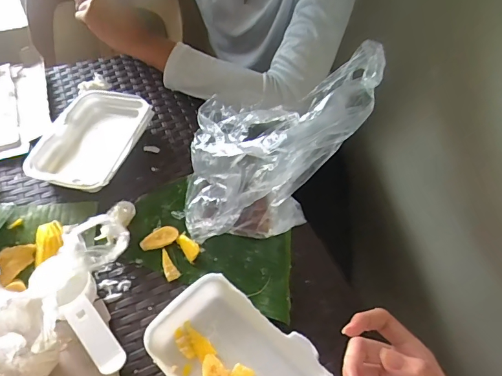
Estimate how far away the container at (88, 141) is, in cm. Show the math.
Endpoints: (126, 93), (57, 185)
Physical span: about 16.7 cm
Apparent span = sqrt((126 - 57)^2 + (185 - 93)^2) = 115 px
Focal length: about 400 px
Depth = focal length * physical span / apparent span = 400 * 16.7 / 115 = 58.1 cm
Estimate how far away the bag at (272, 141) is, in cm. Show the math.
Endpoints: (379, 43), (192, 238)
Physical span: about 31.5 cm
Apparent span = sqrt((379 - 192)^2 + (238 - 43)^2) = 270 px
Depth = focal length * physical span / apparent span = 400 * 31.5 / 270 = 46.7 cm
